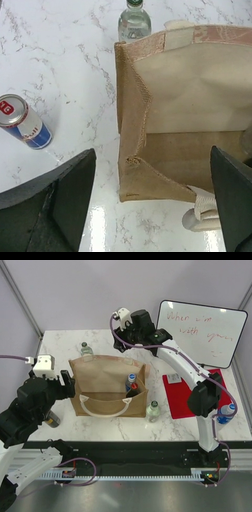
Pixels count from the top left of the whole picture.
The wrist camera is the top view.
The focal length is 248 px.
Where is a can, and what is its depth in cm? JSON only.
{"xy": [20, 121], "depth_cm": 36.1}
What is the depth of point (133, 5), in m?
0.407
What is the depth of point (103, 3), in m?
0.617
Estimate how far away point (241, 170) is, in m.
0.104
